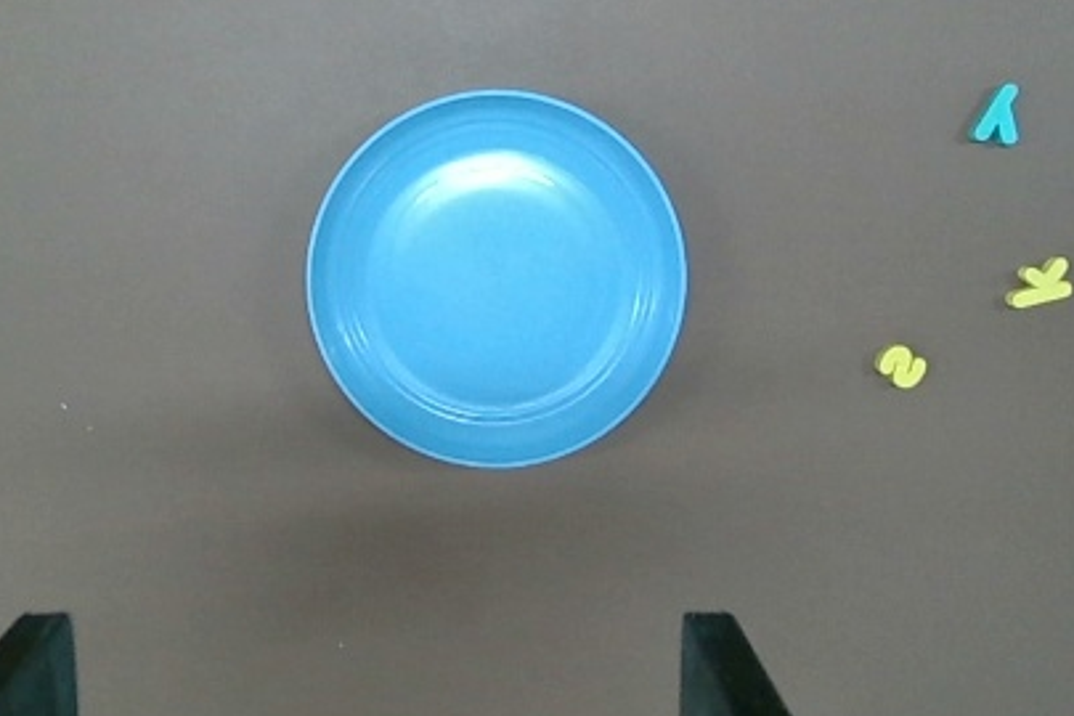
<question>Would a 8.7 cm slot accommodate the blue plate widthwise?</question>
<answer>no</answer>
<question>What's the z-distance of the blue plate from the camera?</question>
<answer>It's 55.2 cm away.</answer>
